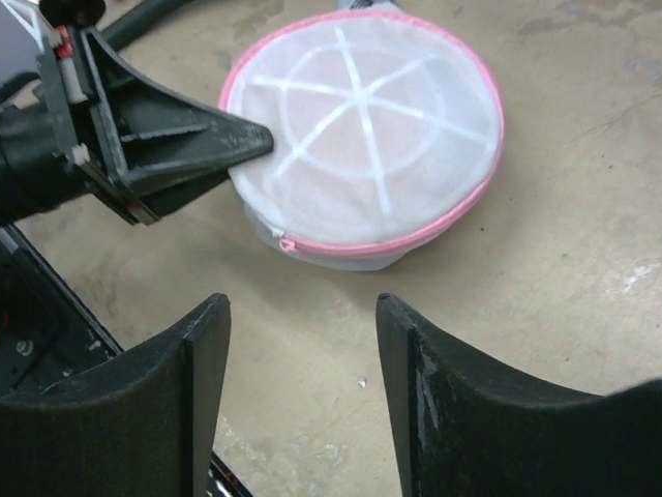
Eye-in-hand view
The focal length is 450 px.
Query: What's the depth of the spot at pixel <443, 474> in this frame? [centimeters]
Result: About 7.8 centimeters
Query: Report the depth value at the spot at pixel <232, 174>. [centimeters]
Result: About 24.7 centimeters
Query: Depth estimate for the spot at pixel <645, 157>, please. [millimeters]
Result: About 268 millimeters
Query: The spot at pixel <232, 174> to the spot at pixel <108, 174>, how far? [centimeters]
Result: About 6.4 centimeters
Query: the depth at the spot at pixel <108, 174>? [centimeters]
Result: About 22.1 centimeters
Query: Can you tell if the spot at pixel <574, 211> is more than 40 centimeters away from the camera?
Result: No
